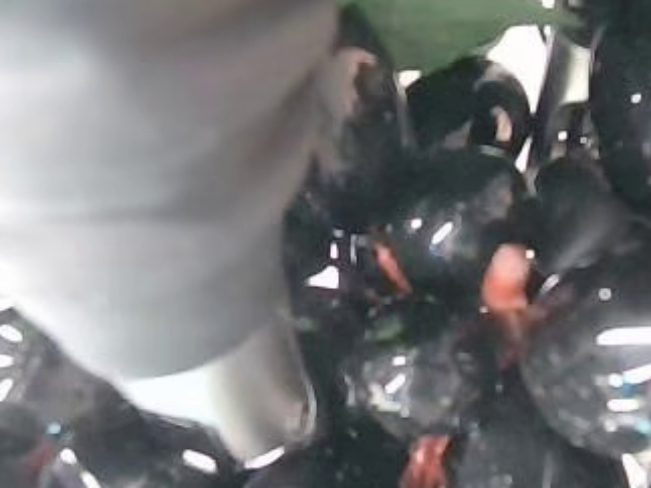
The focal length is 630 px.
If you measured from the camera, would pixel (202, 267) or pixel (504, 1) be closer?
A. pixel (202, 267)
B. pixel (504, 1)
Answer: A
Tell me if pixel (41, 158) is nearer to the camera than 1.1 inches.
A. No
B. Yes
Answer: A
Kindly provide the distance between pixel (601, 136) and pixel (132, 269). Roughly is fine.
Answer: 2 inches
